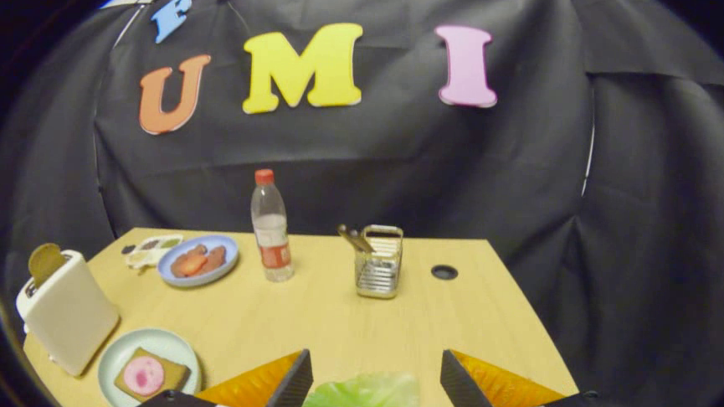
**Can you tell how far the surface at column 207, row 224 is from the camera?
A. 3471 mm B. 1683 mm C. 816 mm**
C. 816 mm

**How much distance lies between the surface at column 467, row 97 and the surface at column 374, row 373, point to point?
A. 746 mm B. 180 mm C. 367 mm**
A. 746 mm

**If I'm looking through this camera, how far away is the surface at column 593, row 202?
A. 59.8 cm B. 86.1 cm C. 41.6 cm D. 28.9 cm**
A. 59.8 cm

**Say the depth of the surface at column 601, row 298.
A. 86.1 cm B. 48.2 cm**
B. 48.2 cm

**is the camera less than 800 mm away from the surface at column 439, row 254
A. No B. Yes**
B. Yes

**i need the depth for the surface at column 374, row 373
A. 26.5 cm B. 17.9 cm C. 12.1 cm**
A. 26.5 cm

